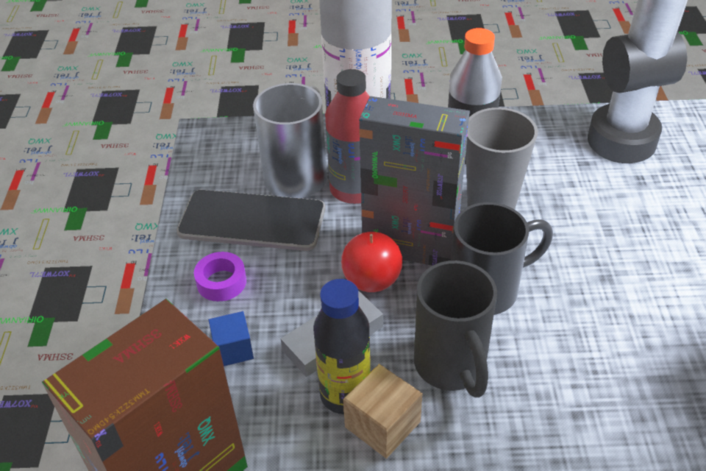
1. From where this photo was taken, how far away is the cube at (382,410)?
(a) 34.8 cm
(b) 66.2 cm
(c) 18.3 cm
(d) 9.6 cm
(b)
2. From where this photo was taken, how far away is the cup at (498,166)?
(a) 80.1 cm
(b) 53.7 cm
(a)
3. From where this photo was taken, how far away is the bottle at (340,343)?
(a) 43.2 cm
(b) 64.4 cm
(b)
